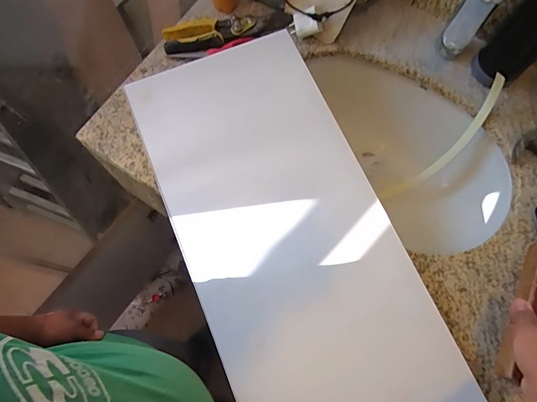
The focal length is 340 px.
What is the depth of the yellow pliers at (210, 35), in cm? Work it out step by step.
Edge pixels: (162, 34), (256, 24)
True size parallel to the image plane ~ 17.5 cm
Size in the image = sqrt((256 - 162)**2 + (34 - 24)**2) = 95 px
Depth = focal length * true size / size in the image = 340 * 17.5 / 95 = 62.6 cm
